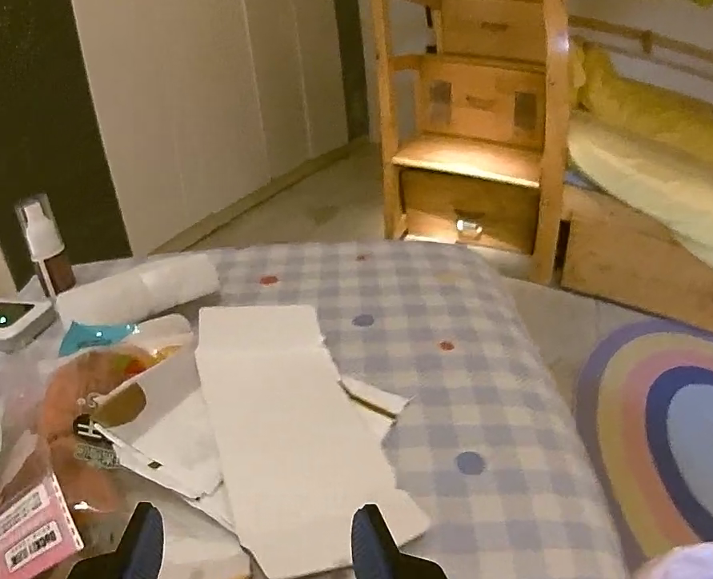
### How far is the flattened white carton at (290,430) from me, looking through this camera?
22.7 cm

